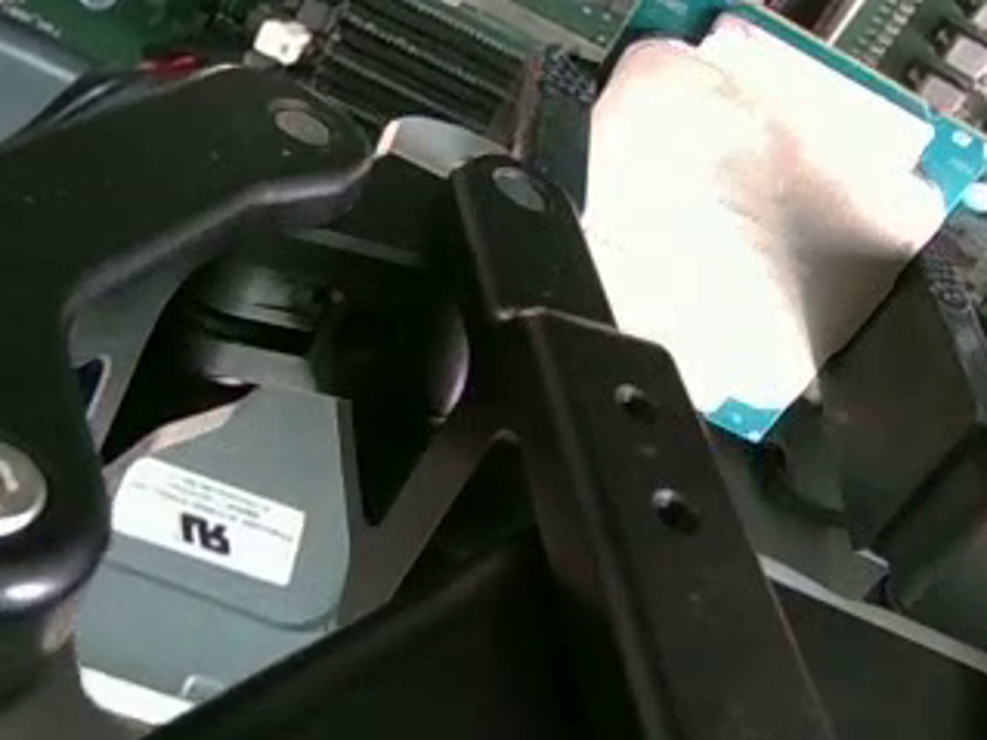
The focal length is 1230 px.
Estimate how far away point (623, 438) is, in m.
0.084
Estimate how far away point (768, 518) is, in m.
0.279
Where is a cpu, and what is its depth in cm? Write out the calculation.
Pixel: (775, 199)
Edges: (607, 84), (876, 302)
Apparent span = √((876 - 607)² + (302 - 84)²) = 346 px
True span ≈ 4.4 cm
Depth = focal length × true span / apparent span = 1230 × 4.4 / 346 = 15.6 cm
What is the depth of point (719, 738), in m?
0.065
